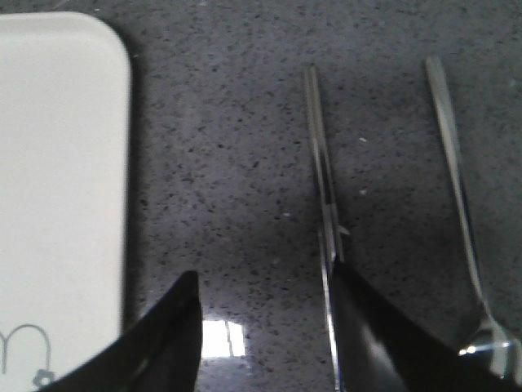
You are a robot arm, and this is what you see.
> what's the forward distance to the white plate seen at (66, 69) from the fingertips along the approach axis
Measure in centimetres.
12.7 centimetres
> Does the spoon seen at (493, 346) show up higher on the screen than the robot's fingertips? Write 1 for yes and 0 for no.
0
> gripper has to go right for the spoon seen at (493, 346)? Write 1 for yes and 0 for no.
1
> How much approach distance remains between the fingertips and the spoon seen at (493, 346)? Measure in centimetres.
6.1 centimetres
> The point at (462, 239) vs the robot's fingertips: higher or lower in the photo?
higher
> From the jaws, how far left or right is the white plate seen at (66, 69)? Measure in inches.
left by 4.2 inches
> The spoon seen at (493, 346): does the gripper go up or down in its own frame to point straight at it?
down
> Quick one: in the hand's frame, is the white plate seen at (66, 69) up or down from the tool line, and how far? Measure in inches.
up by 2.1 inches
